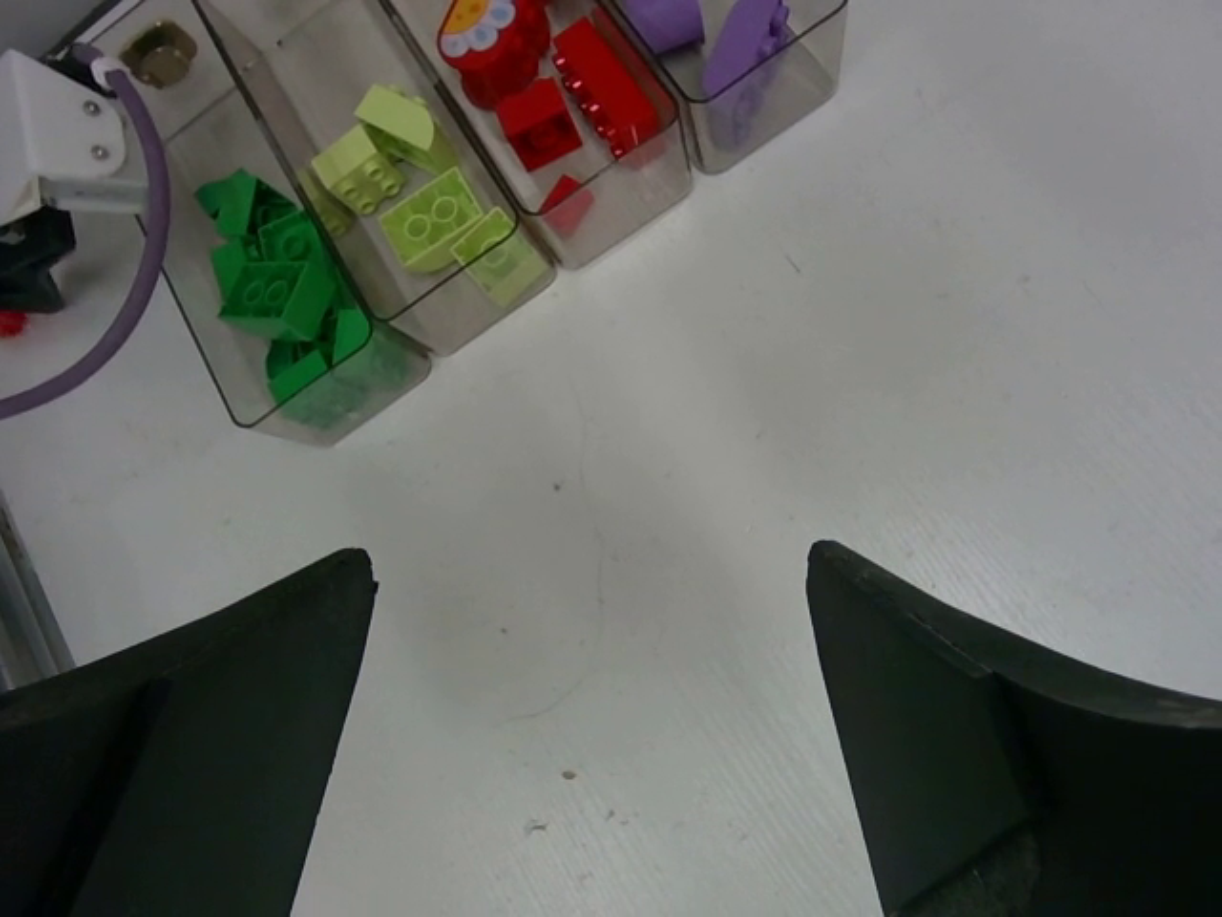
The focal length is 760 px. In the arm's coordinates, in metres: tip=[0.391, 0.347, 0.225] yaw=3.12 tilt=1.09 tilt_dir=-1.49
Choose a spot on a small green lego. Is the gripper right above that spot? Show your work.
Small green lego: at (422, 224)
Going straight down, the gripper lands at: (688, 595)
Error right in the image ≈ -0.122 m
Error up in the image ≈ 0.178 m
Image right, in the arm's axes = (cos(yaw), sin(yaw)) = (cos(3.12), sin(3.12)) = (-1.000, 0.022)
Image up, in the arm's axes = (-sin(yaw), cos(yaw)) = (-0.022, -1.000)
Move = error right × image right + error up × image up = -0.122 × (-1.000, 0.022) + 0.178 × (-0.022, -1.000) = (0.118, -0.181) m
Goal = tip + move = (0.391, 0.347) + (0.118, -0.181) = (0.509, 0.166) m
Length of the move = √(0.118² + (-0.181)²) = 0.216 m
Lined up (within 0.02 m)? 0.216 ≥ 0.02, so no
